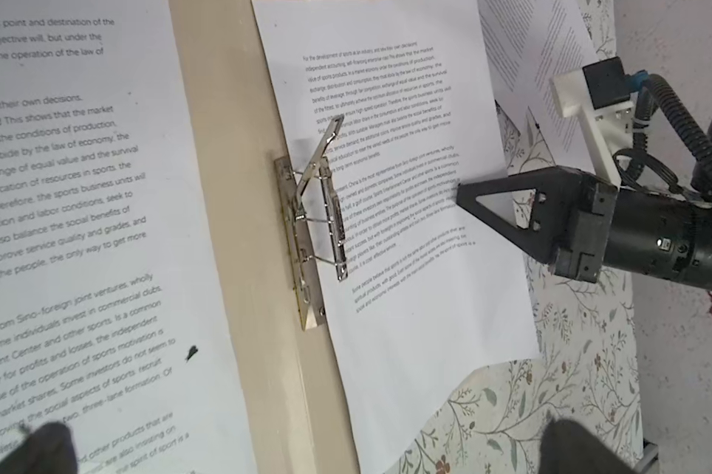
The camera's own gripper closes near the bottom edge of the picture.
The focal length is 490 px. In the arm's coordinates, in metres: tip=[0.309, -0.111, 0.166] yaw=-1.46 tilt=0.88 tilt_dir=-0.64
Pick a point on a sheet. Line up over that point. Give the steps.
Sheet: pixel (429, 310)
Going straight down, the gripper lands at: (69, 333)
Gap right in the image ≈ 0.258 m
Gap up in the image ≈ -0.013 m, after correcting for the viewing angle (in raw pixels, the point is above the landing spot)
Image right, in the arm's axes = (cos(yaw), sin(yaw)) = (cos(-1.46), sin(-1.46)) = (0.111, -0.994)
Image up, in the arm's axes = (-sin(yaw), cos(yaw)) = (0.994, 0.111)
Move = gap right · image right + gap up · image up = 0.258 · (0.111, -0.994) + (-0.013) · (0.994, 0.111) = (0.016, -0.258) m
Target = tip + move = (0.309, -0.111) + (0.016, -0.258) = (0.325, -0.369) m
Distance to move = √(0.016² + (-0.258)²) = 0.258 m
Lined up before moving (within 0.02 m)? 0.258 ≥ 0.02, so no
